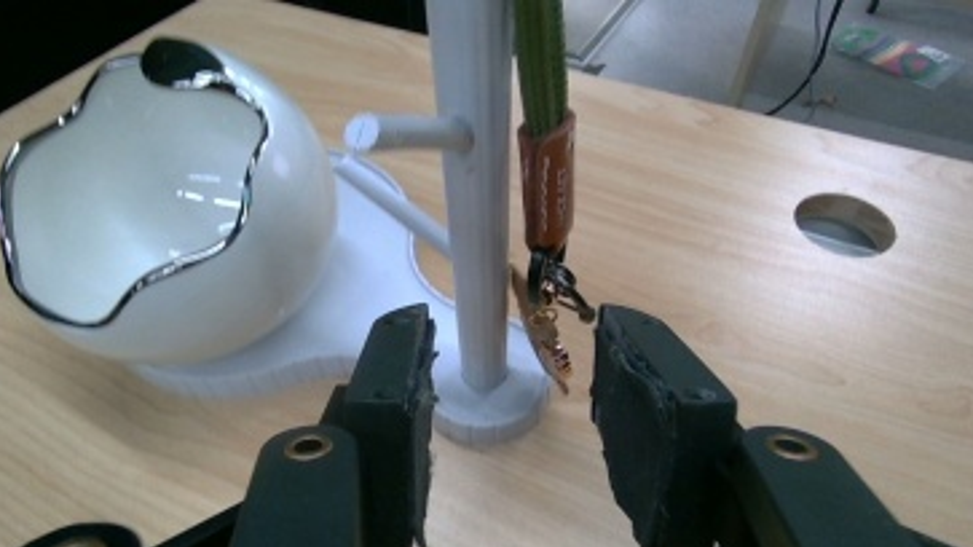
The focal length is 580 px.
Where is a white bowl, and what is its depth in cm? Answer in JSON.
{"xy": [167, 191], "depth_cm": 27.7}
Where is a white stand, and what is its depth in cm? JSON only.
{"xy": [491, 382], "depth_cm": 24.1}
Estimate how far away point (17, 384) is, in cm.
27.6
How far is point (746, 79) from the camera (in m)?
1.460
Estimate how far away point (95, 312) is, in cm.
24.8
